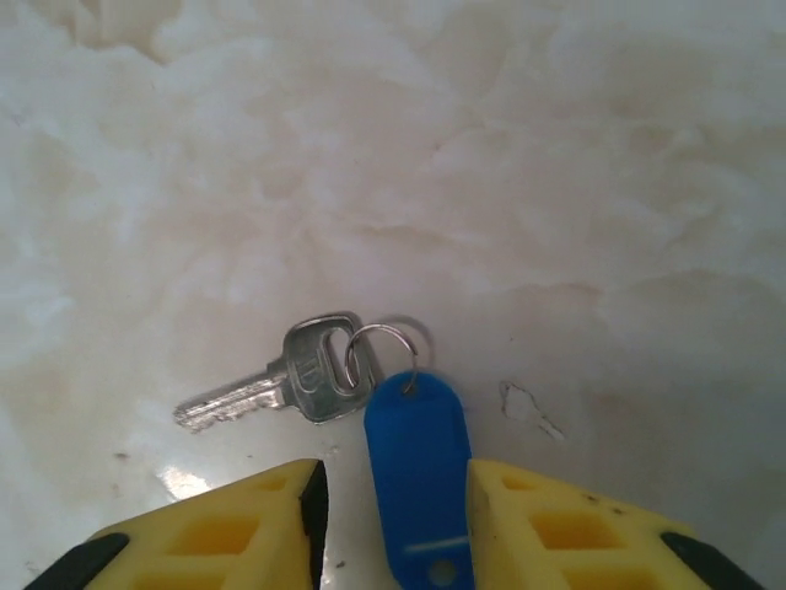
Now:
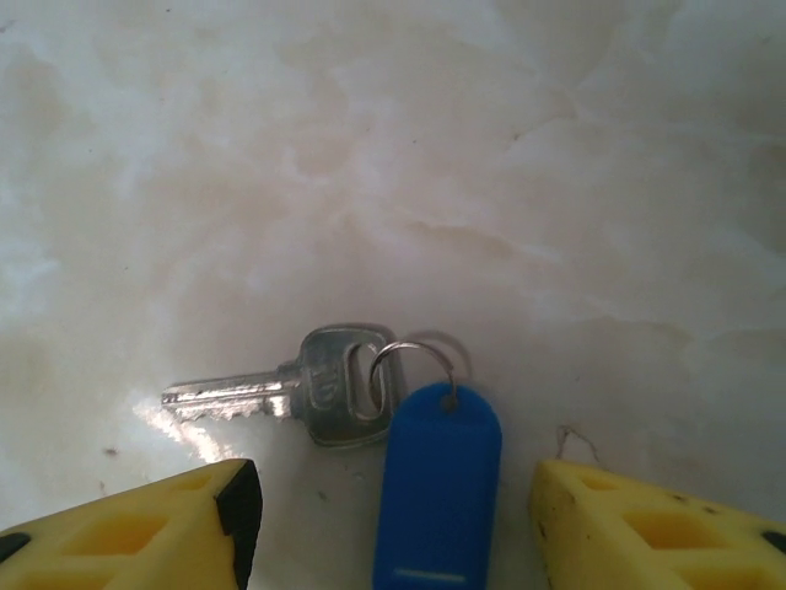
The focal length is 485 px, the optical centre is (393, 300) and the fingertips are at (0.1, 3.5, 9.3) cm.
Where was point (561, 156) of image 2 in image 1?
[475, 158]
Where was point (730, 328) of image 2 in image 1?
[632, 280]
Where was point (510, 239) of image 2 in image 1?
[442, 230]
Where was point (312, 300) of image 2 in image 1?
[288, 301]
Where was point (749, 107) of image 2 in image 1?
[621, 101]
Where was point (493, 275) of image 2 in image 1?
[433, 260]
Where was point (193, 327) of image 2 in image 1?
[189, 339]
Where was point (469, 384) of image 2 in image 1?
[425, 369]
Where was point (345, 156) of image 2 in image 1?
[301, 181]
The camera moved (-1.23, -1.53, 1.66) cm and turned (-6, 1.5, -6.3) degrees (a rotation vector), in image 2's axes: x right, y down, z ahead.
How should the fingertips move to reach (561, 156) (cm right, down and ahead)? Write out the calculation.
In image 1: (475, 158)
Lens distortion: small
Without the rotation = (475, 158) rotated by (6, -1.5, 6.3) degrees = (483, 111)
Shift in x = 483 - 561 = -78 px
Pixels from centre = 483 - 393 = 90 px
Depth = (focal length · move right - pixels from centre · move ahead) / shift = (485 · (-1.23) - 90 · 1.66) / (-78) = (-596.55 - 149.4) / (-78) = -745.95 / (-78) = 9.6 cm
Right of the camera = (x - centre x) · depth / focal length = (561 - 393) · 9.6 / 485 = 3.3 cm
Down from the camera = (y - centre y) · depth / focal length = (156 - 300) · 9.6 / 485 = -2.9 cm
From the fingertips = (right, down, depth) - fingertips = (3.3, -2.9, 9.6) - (0.1, 3.5, 9.3) = (3.2, -6.4, 0.3) cm
Is that point where the fingertips would close? no
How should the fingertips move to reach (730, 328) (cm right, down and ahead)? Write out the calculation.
In image 1: (632, 280)
Lens distortion: small
Without the rotation = (632, 280) rotated by (6, -1.5, 6.3) degrees = (622, 255)
Shift in x = 622 - 730 = -108 px
Pixels from centre = 622 - 393 = 229 px
Depth = (focal length · move right - pixels from centre · move ahead) / shift = (485 · (-1.23) - 229 · 1.66) / (-108) = (-596.55 - 380.14) / (-108) = -976.69 / (-108) = 9.0 cm
Right of the camera = (x - centre x) · depth / focal length = (730 - 393) · 9.0 / 485 = 6.3 cm
Down from the camera = (y - centre y) · depth / focal length = (328 - 300) · 9.0 / 485 = 0.5 cm
From the fingertips = (right, down, depth) - fingertips = (6.3, 0.5, 9.0) - (0.1, 3.5, 9.3) = (6.2, -3.0, -0.3) cm
Is that point where the fingertips would close? no
